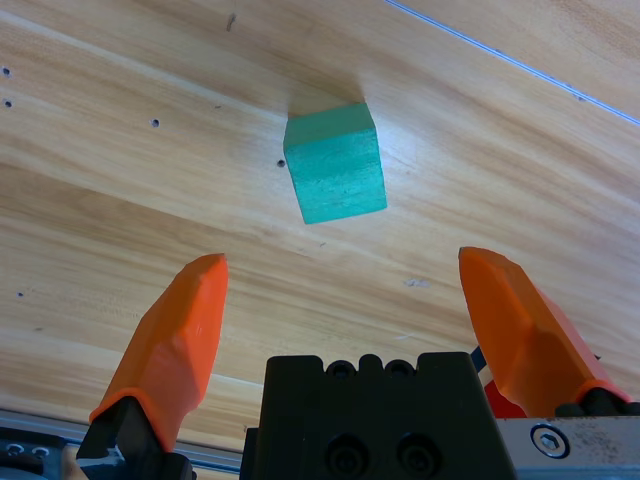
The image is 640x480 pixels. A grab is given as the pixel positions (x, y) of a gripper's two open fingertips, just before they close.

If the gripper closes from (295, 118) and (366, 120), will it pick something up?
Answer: No

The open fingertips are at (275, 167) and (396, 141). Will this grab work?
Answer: Yes

